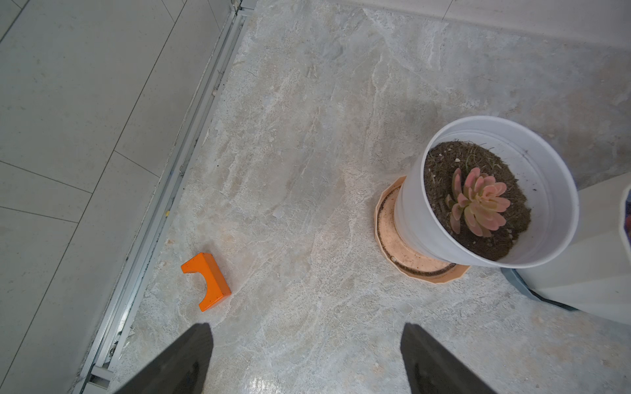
[request] Does the orange block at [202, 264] appear on the left or right relative to the tool tip?
Options: left | right
[reply] left
[request] Along the line the hand is pointing, how far ahead of the fingertips does the pink-green succulent lie?
Options: 0.510 meters | 0.251 meters | 0.124 meters
[reply] 0.124 meters
[request] whats the distance to the white pot at [537, 167] from the gripper fingers
Options: 0.482 meters | 0.888 meters | 1.639 meters | 0.261 meters
[reply] 0.261 meters
[request] Determine the left-right offset of the pink-green succulent from the fingertips.
Options: right: 0.162 meters | left: 0.162 meters
[reply] right: 0.162 meters
[request] What's the forward offset of the orange block from the fingertips along the tool axis?
Options: 0.070 meters | 0.016 meters | 0.146 meters | 0.033 meters
[reply] 0.146 meters
